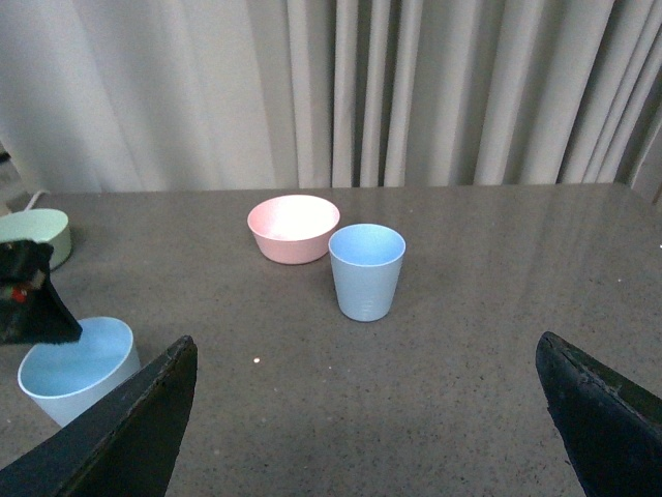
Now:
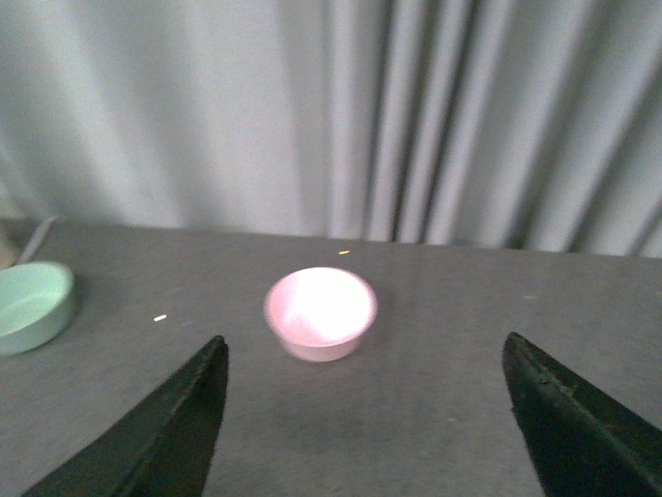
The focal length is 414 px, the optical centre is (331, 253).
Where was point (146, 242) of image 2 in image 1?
[133, 202]
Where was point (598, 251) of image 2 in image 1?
[528, 181]
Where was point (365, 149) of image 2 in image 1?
[324, 100]
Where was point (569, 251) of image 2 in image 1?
[504, 183]
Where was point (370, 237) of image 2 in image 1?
[336, 185]
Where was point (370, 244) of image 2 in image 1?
[336, 190]
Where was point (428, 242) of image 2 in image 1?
[386, 185]
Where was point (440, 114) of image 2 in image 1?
[382, 61]
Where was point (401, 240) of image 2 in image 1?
[363, 185]
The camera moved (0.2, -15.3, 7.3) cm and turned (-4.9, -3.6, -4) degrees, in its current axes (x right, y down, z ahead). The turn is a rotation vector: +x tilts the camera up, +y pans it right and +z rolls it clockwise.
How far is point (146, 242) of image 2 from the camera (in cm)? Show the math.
Same point in image 1: (133, 202)
Lens distortion: small
With the camera's turn undone = (133, 202) rotated by (4.9, 3.6, 4) degrees = (166, 155)
Disparity in y = 155 - 242 = -87 px
Pixels from centre = 155 - 253 = -98 px
Depth = (focal length * move down - pixels from centre * move ahead) / disparity = (414 * (-15.3) - (-98) * 7.3) / (-87) = (-6334.2 - (-715.4)) / (-87) = -5618.8 / (-87) = 64.6 cm
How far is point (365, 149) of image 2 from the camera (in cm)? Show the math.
Same point in image 1: (324, 100)
Lens distortion: small
With the camera's turn undone = (324, 100) rotated by (4.9, 3.6, 4) degrees = (363, 59)
Disparity in y = 59 - 149 = -90 px
Pixels from centre = 59 - 253 = -194 px
Depth = (focal length * move down - pixels from centre * move ahead) / disparity = (414 * (-15.3) - (-194) * 7.3) / (-90) = (-6334.2 - (-1416.2)) / (-90) = -4918 / (-90) = 54.6 cm
